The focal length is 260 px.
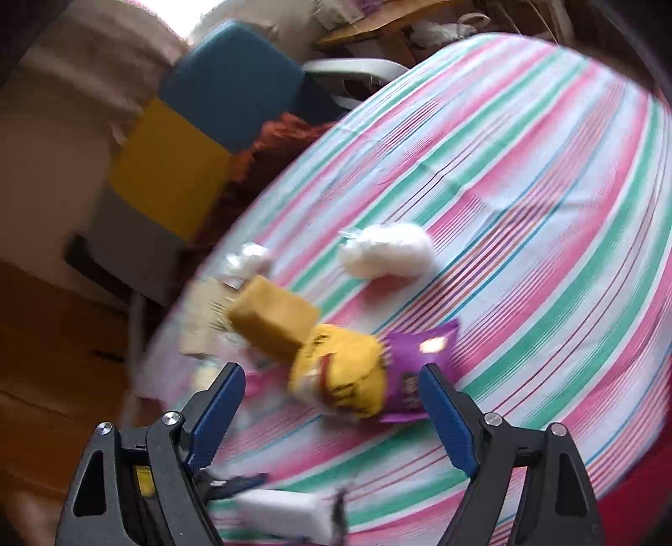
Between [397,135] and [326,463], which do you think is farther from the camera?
[397,135]

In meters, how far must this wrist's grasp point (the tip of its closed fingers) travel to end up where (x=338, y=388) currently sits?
0.034

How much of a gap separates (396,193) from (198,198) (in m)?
0.807

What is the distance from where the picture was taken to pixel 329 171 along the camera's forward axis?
0.307m

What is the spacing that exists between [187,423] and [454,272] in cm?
18.6

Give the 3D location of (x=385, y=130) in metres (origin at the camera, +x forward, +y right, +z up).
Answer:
(0.271, 0.069, 0.203)

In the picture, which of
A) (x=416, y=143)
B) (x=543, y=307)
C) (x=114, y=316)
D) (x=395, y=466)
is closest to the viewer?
(x=543, y=307)

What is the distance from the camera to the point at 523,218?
0.492 ft

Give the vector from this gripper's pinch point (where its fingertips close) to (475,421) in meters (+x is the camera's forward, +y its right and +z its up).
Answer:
(-0.058, 0.049, -0.008)

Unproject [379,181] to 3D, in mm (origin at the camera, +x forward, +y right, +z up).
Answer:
(251, 52, 117)

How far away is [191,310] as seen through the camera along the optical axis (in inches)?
12.08

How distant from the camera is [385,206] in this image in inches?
9.28

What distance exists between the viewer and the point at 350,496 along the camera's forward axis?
0.157 meters

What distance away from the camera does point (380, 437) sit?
0.166 metres

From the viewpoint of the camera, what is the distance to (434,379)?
10.0 centimetres

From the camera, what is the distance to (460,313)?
16.4 cm

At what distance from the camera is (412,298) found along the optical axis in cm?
19.1

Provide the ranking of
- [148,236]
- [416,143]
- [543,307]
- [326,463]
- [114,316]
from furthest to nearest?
[114,316]
[148,236]
[416,143]
[326,463]
[543,307]

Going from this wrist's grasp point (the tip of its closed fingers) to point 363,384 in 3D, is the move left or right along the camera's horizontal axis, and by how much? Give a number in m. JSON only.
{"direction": "right", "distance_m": 0.020}

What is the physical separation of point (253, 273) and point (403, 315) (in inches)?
7.67

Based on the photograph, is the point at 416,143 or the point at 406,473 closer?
the point at 406,473

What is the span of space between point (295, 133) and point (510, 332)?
1.348ft

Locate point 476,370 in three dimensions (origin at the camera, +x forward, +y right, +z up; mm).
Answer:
(144, 95, -51)

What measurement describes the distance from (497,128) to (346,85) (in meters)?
1.070

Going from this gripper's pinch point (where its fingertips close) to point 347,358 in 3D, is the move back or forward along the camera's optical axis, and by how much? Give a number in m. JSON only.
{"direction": "forward", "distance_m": 0.036}

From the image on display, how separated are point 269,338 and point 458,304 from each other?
151 millimetres

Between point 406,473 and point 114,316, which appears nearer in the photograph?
point 406,473
